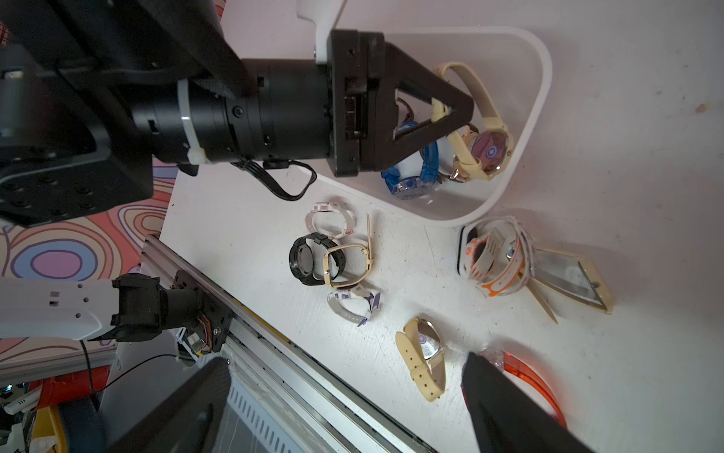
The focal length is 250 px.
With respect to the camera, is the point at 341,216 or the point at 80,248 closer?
the point at 341,216

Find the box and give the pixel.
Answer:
(545, 78)

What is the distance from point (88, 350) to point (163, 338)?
0.788 ft

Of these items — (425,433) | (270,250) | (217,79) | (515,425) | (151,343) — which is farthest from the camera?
(151,343)

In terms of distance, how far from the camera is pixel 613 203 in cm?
20.8

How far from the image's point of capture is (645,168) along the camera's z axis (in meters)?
0.20

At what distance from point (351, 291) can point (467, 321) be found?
0.12 metres

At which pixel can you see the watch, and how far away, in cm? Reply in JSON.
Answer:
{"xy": [489, 148], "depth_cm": 20.5}

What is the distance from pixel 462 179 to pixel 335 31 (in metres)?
0.18

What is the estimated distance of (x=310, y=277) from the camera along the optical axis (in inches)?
13.37

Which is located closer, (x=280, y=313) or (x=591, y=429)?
(x=591, y=429)

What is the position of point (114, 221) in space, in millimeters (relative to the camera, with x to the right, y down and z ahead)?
(-554, -11, 587)

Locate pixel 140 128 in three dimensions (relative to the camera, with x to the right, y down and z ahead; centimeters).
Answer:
(-11.9, -5.1, 14.2)

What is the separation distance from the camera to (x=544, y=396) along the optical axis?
0.651 ft

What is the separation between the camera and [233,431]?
1.241ft

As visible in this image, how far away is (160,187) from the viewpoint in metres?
0.62

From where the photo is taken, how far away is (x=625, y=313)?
0.639ft

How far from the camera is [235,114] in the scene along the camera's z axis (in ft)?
0.48

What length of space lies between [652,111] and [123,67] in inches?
14.04
